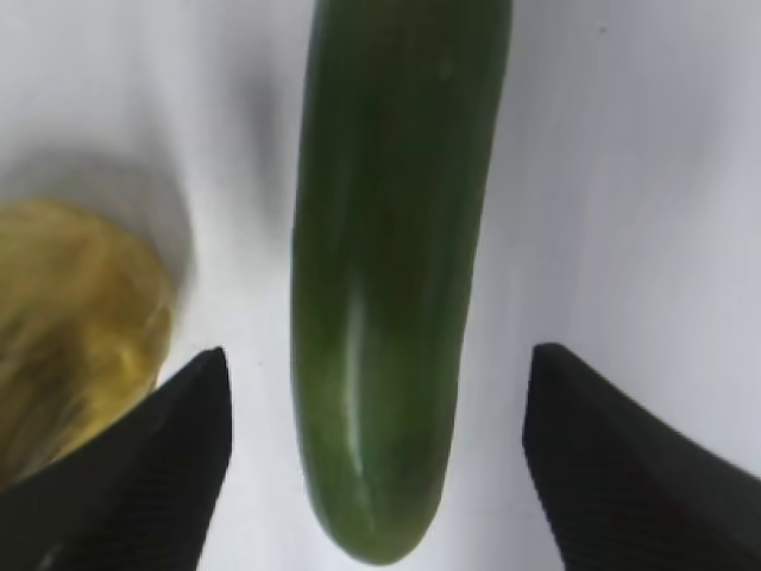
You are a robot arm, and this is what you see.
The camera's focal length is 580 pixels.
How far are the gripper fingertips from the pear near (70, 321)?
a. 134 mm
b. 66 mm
b
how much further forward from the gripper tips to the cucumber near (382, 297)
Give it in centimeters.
1.8 cm.
